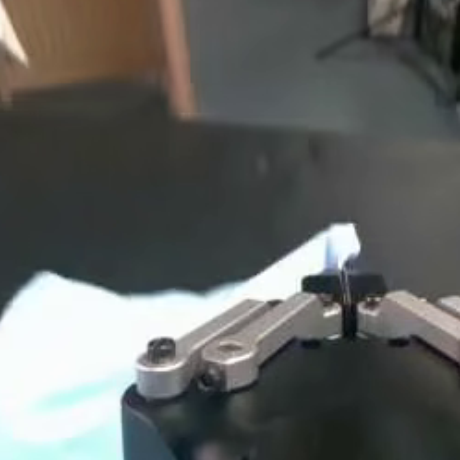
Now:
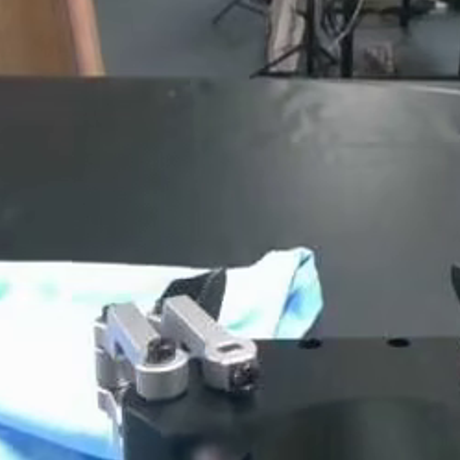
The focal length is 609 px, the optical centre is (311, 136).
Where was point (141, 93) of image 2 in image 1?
[209, 165]
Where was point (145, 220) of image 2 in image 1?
out of view
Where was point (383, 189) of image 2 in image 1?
out of view
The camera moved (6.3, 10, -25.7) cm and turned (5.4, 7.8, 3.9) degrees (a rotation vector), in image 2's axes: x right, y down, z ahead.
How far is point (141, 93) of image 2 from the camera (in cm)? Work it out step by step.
In image 1: (209, 165)
Lens distortion: small
Without the rotation = (209, 165) rotated by (-5.4, -7.8, -3.9) degrees = (124, 235)
Disparity in y = 235 - 93 = 142 px
Pixels from centre = 235 - 136 = 99 px
Depth = (focal length · move down - pixels from centre · move ahead) / disparity = (609 · 10 - 99 · (-25.7)) / 142 = (6090 - (-2544.3)) / 142 = 8634.3 / 142 = 60.8 cm
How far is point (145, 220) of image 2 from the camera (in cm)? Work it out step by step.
In image 1: out of view, so can't triangulate
Depth by eye ≈ 42.5 cm
